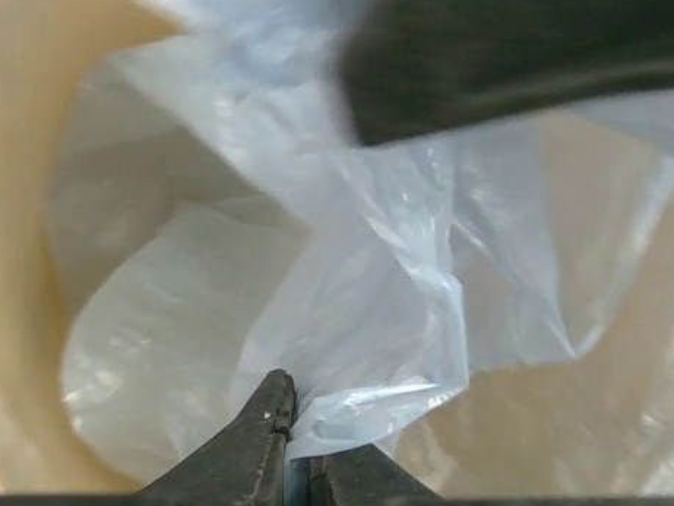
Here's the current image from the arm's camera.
the tan bin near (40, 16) left-right offset from the gripper axis (millimetres; use signs: + is left)	+65
end effector approach offset of the tan bin (millimetres)	76
